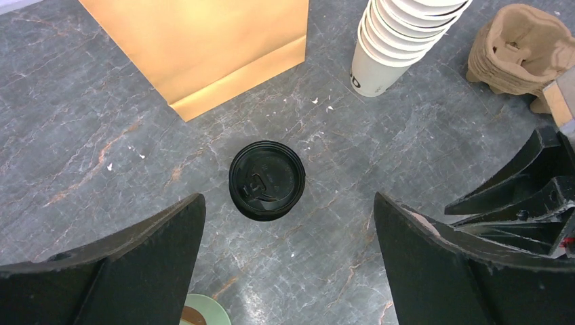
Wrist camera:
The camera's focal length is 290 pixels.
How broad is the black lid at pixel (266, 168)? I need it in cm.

9.1 cm wide.

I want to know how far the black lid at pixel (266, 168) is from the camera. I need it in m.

That's 0.365 m.

